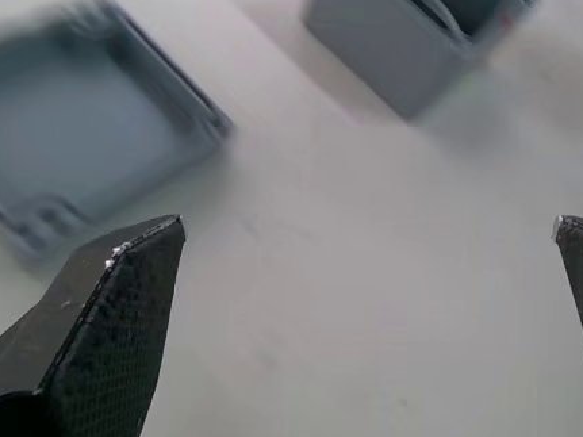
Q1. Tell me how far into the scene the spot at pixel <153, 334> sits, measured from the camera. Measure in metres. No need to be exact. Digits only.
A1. 0.08

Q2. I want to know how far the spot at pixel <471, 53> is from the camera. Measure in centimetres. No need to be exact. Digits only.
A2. 21

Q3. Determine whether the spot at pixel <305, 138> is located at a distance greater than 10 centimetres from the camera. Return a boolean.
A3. true

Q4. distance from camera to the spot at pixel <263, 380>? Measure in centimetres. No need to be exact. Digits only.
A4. 15

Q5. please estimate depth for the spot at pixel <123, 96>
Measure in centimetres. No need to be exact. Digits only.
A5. 20

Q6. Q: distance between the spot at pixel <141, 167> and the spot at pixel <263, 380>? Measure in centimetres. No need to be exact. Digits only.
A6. 8

